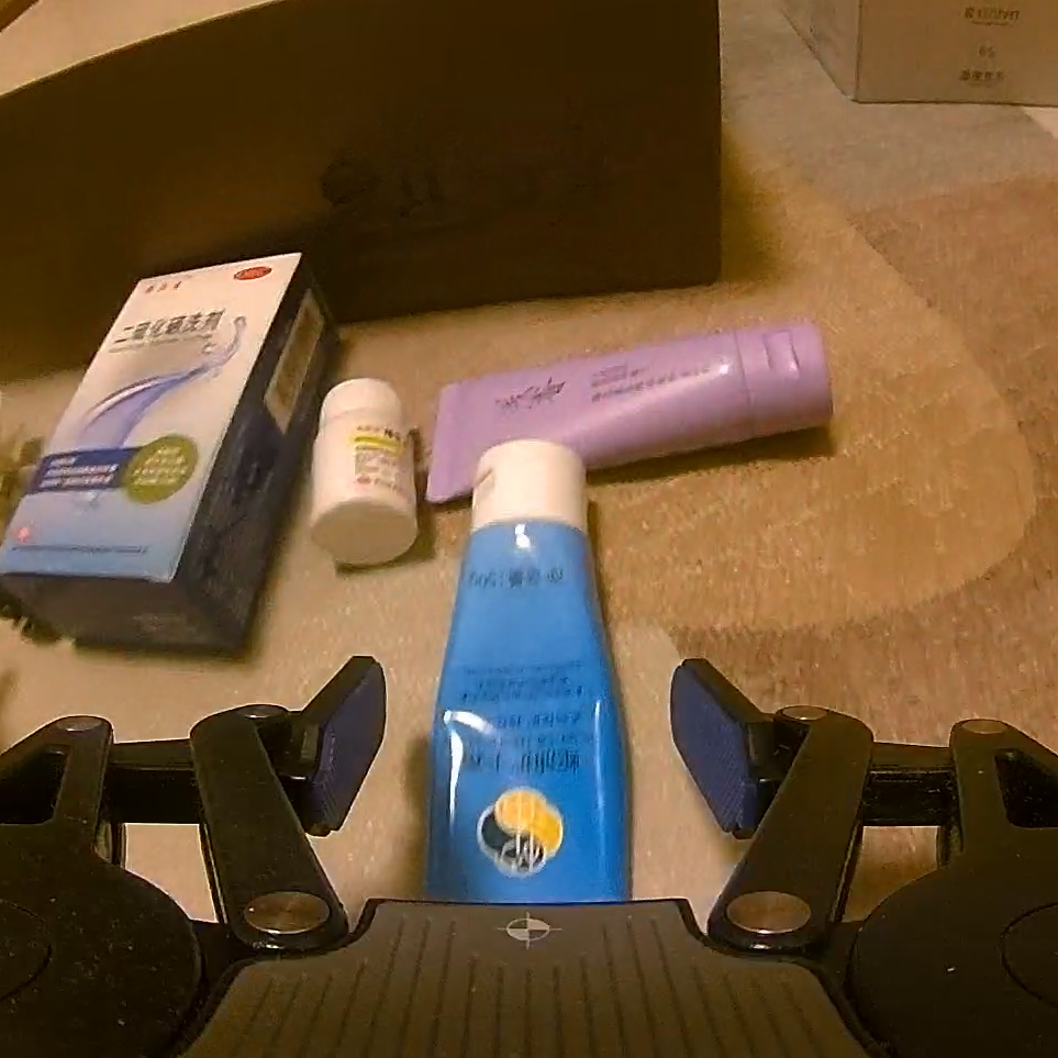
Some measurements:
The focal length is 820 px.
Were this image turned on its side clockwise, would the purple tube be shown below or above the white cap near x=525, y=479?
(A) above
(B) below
(B) below
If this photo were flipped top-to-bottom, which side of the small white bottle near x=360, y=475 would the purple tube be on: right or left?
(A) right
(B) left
(A) right
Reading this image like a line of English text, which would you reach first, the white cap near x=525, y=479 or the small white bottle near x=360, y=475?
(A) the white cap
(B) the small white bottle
(B) the small white bottle
